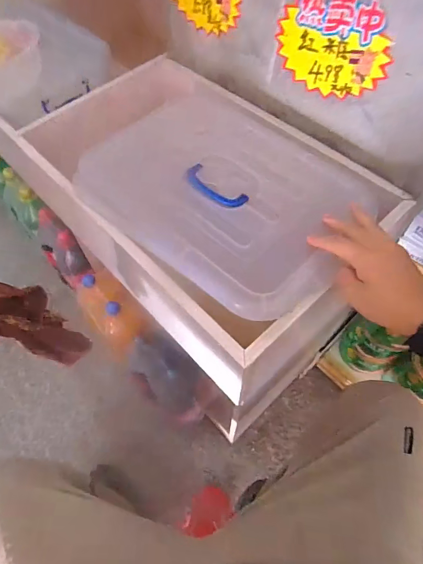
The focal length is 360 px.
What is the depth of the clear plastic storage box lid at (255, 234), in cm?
48.6
